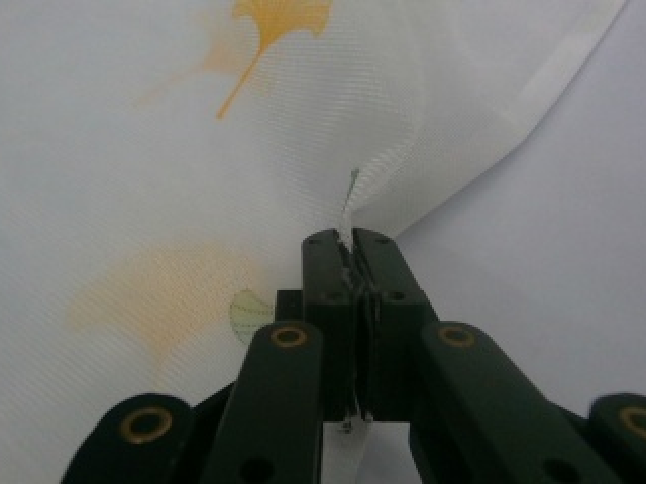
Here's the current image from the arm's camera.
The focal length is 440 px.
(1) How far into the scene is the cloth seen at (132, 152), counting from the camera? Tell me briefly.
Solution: Relative to the camera, the cloth seen at (132, 152) sits at a depth of 0.151 meters.
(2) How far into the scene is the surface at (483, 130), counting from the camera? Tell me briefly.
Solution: Relative to the camera, the surface at (483, 130) sits at a depth of 0.142 meters.
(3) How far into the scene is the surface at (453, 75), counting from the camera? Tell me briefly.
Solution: Relative to the camera, the surface at (453, 75) sits at a depth of 0.161 meters.
